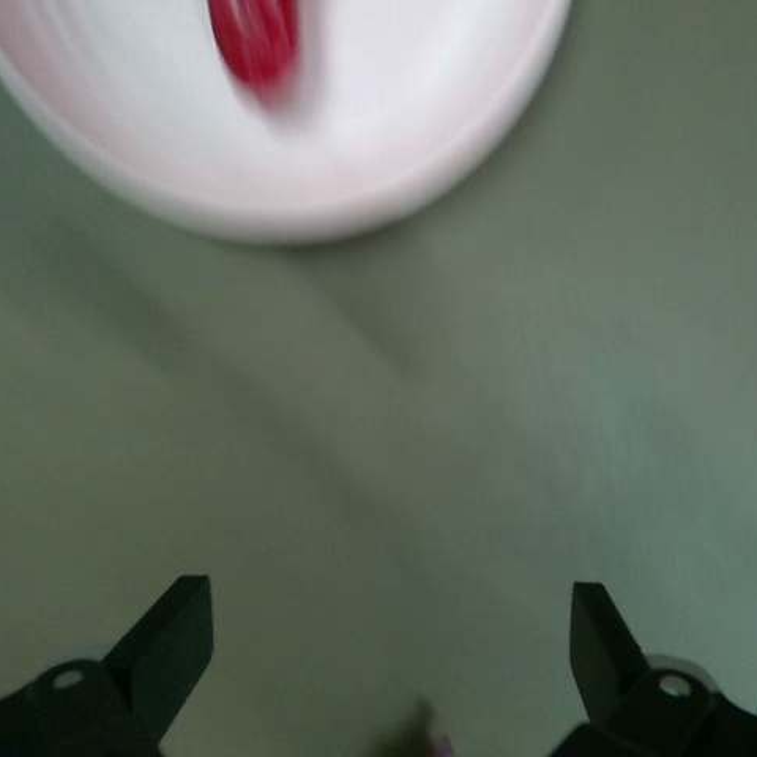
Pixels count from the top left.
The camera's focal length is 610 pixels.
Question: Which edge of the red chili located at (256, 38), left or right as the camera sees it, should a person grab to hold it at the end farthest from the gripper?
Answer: Left.

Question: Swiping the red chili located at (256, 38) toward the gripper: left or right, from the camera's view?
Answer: Right.

